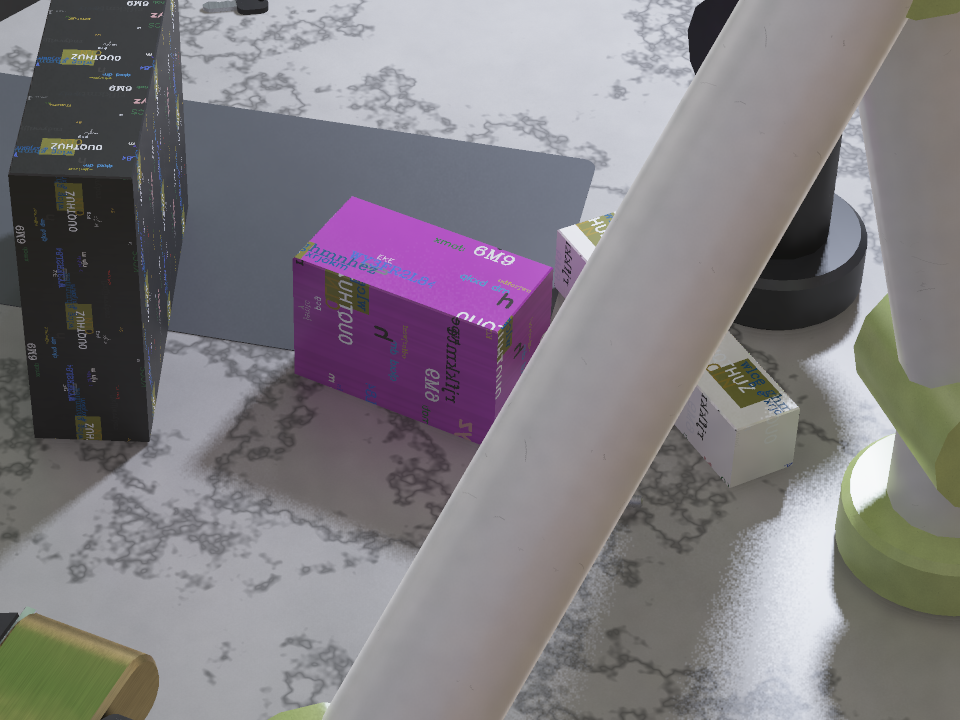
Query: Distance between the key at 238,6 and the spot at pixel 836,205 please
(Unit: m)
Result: Approximately 0.41 m.
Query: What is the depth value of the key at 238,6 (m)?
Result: Approximately 1.75 m.
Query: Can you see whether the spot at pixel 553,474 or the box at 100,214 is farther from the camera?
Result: The box at 100,214.
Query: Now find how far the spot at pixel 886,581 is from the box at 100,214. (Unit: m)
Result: Approximately 0.42 m.
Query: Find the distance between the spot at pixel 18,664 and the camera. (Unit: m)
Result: Approximately 1.18 m.
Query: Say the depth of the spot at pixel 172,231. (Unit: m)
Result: Approximately 1.53 m.
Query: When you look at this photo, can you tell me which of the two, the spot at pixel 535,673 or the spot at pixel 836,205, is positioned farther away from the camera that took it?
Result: The spot at pixel 836,205.
